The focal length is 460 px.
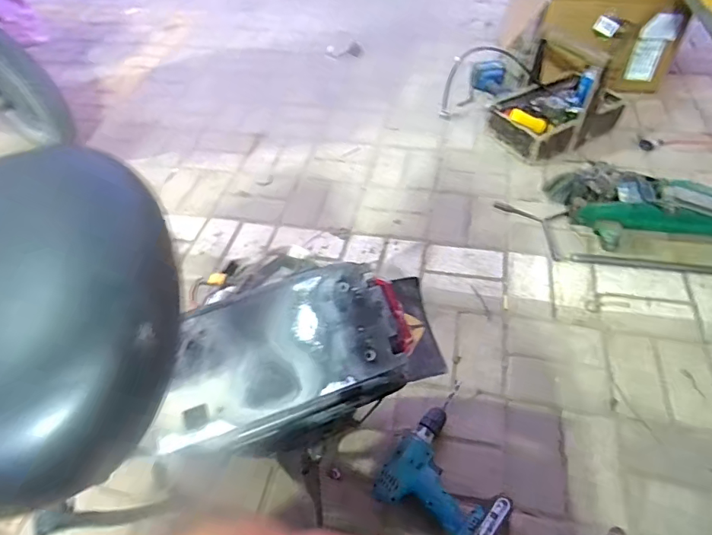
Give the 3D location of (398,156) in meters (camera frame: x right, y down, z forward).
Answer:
(0.128, -0.334, 1.393)

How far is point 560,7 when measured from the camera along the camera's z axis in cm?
143.8

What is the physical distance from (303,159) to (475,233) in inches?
22.33

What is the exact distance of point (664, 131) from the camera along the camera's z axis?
1.45 meters

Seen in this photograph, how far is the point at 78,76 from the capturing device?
181.4cm

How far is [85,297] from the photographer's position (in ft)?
0.76

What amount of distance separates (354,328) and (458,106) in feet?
4.26

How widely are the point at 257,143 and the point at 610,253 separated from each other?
3.464 feet

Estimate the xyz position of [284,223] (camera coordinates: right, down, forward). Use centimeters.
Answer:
(-19.1, -11.8, 125.0)

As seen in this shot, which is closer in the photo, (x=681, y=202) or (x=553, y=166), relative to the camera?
(x=681, y=202)

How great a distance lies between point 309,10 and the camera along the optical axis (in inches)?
85.96

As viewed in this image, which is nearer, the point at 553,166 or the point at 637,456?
the point at 637,456

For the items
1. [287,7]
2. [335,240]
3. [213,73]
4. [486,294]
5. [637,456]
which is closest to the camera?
[637,456]

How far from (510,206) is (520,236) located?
10.9 cm

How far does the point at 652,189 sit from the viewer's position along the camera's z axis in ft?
3.50

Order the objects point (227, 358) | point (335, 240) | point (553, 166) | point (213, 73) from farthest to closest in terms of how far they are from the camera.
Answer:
point (213, 73)
point (553, 166)
point (335, 240)
point (227, 358)

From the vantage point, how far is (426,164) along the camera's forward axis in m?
1.36

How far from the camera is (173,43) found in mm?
2025

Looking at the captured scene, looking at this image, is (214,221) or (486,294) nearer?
(486,294)

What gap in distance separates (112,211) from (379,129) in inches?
51.54

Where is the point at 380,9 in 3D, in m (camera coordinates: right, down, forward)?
(0.115, -1.183, 2.140)

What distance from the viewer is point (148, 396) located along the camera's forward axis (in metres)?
0.25

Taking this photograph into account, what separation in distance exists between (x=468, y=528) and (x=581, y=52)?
3.892 feet
